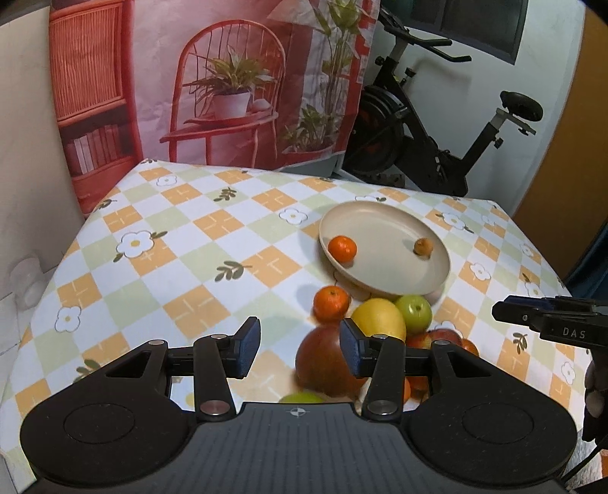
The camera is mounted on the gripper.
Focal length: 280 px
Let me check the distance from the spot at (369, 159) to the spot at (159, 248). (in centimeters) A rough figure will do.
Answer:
134 centimeters
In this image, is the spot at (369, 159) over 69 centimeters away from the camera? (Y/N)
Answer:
Y
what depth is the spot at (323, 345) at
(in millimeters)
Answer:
220 millimeters
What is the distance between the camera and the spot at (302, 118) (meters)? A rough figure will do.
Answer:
1.07 meters
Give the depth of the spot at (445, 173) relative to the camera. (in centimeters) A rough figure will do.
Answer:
120 centimeters
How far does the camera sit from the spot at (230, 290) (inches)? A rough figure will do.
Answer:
13 inches
